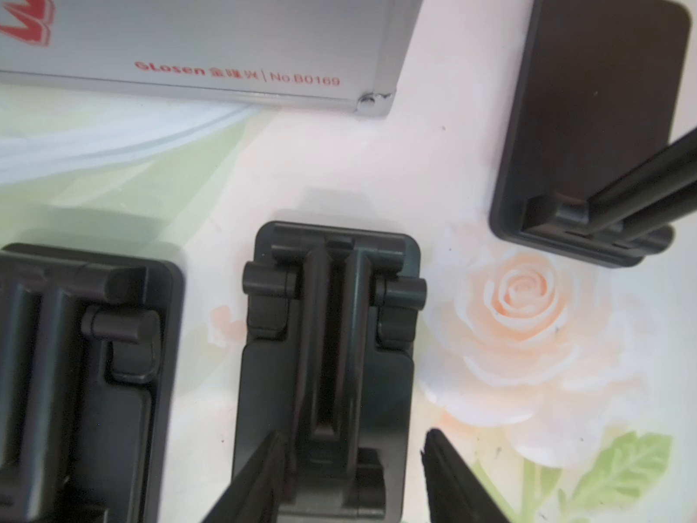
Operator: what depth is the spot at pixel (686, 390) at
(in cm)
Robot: Around 13.8 centimetres.
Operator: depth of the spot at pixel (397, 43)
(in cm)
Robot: Around 9.3 centimetres.
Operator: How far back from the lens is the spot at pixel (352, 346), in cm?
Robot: About 10.8 centimetres from the camera.
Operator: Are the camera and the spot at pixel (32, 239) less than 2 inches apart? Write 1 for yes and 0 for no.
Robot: 0
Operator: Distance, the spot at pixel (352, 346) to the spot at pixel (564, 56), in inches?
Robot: I'd say 6.0 inches.
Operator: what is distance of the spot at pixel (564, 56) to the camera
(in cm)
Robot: About 13.4 centimetres from the camera.
